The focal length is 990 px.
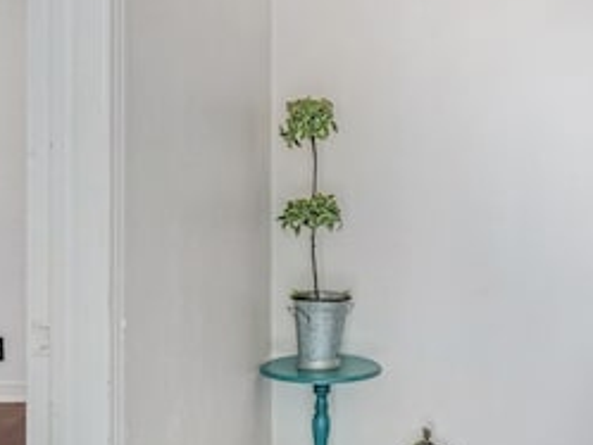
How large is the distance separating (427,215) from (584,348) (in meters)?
0.69

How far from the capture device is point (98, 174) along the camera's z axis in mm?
1718

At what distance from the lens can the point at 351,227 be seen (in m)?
3.31

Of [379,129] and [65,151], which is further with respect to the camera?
[379,129]

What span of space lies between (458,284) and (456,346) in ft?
0.68

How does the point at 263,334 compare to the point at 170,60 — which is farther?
the point at 263,334

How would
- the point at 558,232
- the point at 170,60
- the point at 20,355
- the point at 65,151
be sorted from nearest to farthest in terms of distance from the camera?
the point at 65,151 → the point at 170,60 → the point at 558,232 → the point at 20,355

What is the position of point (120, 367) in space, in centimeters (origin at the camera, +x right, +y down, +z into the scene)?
(-29, 25, 178)

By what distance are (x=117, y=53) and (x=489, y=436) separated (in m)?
2.07

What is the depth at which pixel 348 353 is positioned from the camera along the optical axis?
335cm

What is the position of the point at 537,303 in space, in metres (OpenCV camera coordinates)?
(0.80, 0.27, 3.24)

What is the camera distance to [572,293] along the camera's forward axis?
3.22 m

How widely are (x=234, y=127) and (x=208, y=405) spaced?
2.48 feet

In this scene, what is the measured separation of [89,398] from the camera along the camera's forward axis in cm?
174

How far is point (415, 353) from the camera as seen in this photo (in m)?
3.32

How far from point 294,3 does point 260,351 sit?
3.72 feet

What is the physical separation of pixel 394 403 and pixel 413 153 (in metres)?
0.84

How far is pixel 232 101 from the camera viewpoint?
272 centimetres

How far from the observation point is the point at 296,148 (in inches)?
130

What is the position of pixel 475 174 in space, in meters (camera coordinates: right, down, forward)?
(0.59, -0.16, 3.25)

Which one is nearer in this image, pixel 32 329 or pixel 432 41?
pixel 32 329

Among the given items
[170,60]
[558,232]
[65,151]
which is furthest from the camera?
[558,232]

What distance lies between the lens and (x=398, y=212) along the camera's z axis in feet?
10.8
